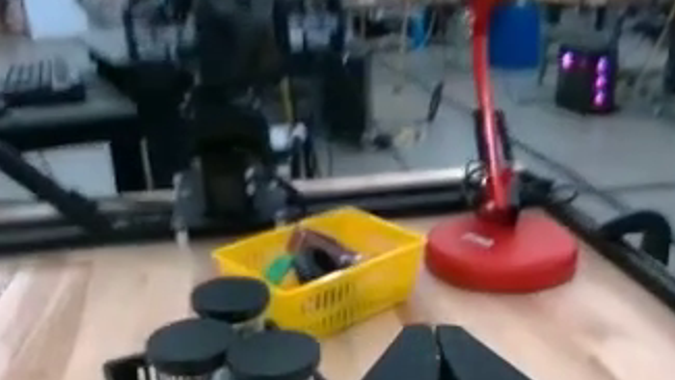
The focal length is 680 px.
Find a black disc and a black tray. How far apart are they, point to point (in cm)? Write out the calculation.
Black disc: pixel (271, 358), depth ≈ 33.0 cm
Black tray: pixel (131, 378), depth ≈ 41.8 cm
Gap in the image plane ≈ 10.3 cm
Depth gap = 41.8 - 33.0 = 8.8 cm
Straight-line distance = √(gap in the image plane² + depth gap²) = √(10.3² + 8.8²) = 13.5 cm
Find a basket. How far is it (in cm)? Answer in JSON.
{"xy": [316, 308], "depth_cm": 52.2}
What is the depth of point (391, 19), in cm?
464.7
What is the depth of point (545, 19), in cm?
567.5
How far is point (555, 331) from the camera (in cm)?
54.3
